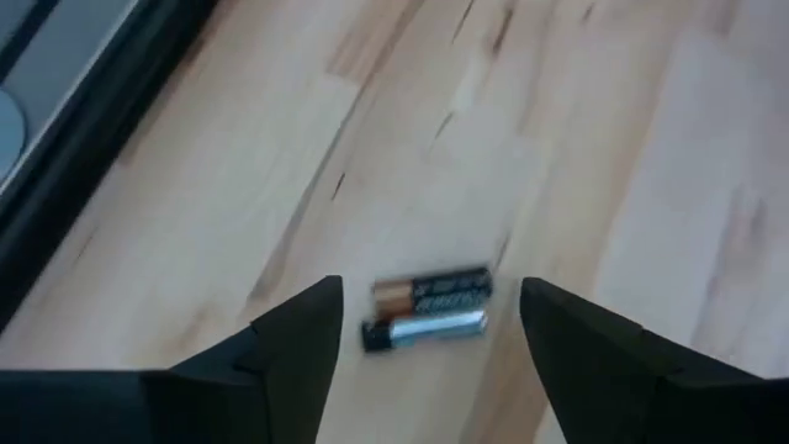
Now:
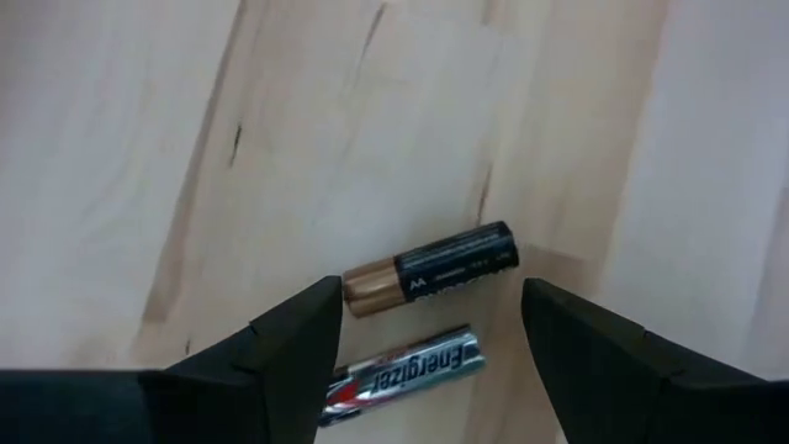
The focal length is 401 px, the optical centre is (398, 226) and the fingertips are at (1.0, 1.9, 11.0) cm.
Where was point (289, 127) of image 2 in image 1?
[377, 179]
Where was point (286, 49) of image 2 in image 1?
[383, 128]
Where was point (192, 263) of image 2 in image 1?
[292, 262]
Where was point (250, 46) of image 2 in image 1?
[360, 122]
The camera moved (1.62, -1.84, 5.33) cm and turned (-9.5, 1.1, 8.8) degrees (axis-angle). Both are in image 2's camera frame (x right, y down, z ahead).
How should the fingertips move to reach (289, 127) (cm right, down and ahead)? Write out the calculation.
Match in image 1: (377, 179)
Lens distortion: small
Corrected for the turn = (377, 179) rotated by (9.5, -1.1, -8.8) degrees = (356, 114)
Parallax in x = 356 - 289 = 67 px
Pixels from centre = 356 - 398 = -42 px
Depth = (focal length * move right - pixels from centre * move ahead) / parallax = (401 * 1.62 - (-42) * 5.33) / 67 = (649.62 - (-223.86)) / 67 = 873.48 / 67 = 13.0 cm
Right of the camera = (x - centre x) * depth / focal length = (289 - 398) * 13.0 / 401 = -3.5 cm
Down from the camera = (y - centre y) * depth / focal length = (127 - 226) * 13.0 / 401 = -3.2 cm
Offset = (right, down, depth) - fingertips = (-3.5, -3.2, 13.0) - (1.0, 1.9, 11.0) = (-4.5, -5.1, 2.0) cm
Would closing now pinch that exact spot? no
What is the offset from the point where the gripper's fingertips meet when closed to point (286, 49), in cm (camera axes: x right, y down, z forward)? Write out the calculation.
Match in image 1: (383, 128)
Lens distortion: small
Corrected for the turn = (383, 128) rotated by (9.5, -1.1, -8.8) degrees = (353, 58)
Parallax in x = 353 - 286 = 67 px
Pixels from centre = 353 - 398 = -45 px
Depth = (focal length * move right - pixels from centre * move ahead) / parallax = (401 * 1.62 - (-45) * 5.33) / 67 = (649.62 - (-239.85)) / 67 = 889.47 / 67 = 13.3 cm
Right of the camera = (x - centre x) * depth / focal length = (286 - 398) * 13.3 / 401 = -3.7 cm
Down from the camera = (y - centre y) * depth / focal length = (49 - 226) * 13.3 / 401 = -5.9 cm
Offset = (right, down, depth) - fingertips = (-3.7, -5.9, 13.3) - (1.0, 1.9, 11.0) = (-4.7, -7.8, 2.3) cm
Would closing now pinch that exact spot? no
